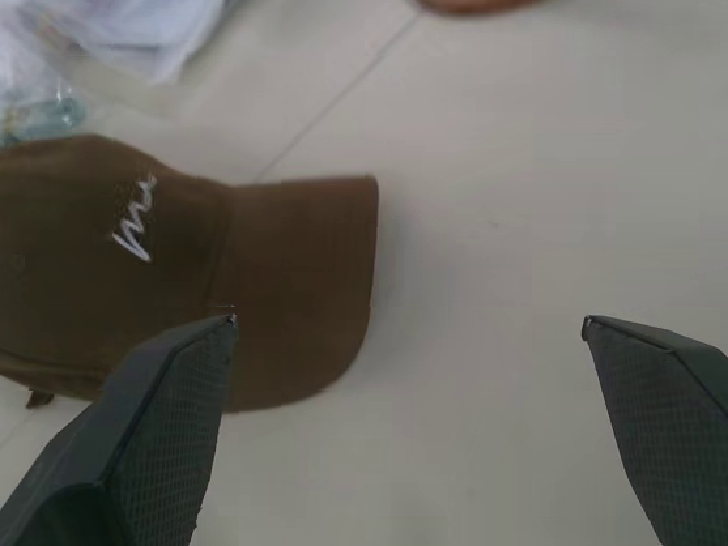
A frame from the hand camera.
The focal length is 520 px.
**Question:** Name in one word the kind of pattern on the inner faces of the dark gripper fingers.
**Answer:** Grid

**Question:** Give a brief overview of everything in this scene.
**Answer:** A brown baseball cap lies on a pale surface on the left, with some clear plastic packaging above it. Part of a reddish-brown object shows at the top edge. Two dark gripper fingers reach in from the lower corners.

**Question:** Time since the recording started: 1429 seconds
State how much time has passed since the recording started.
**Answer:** 1429 seconds have passed since the recording started.

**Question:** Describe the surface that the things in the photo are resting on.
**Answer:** They are resting on a smooth, pale, off-white surface with a thin seam line across it.

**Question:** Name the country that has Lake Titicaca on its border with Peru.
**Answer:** Bolivia shares Lake Titicaca with Peru.

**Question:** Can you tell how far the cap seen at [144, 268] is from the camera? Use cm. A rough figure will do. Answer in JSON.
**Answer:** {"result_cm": 24}

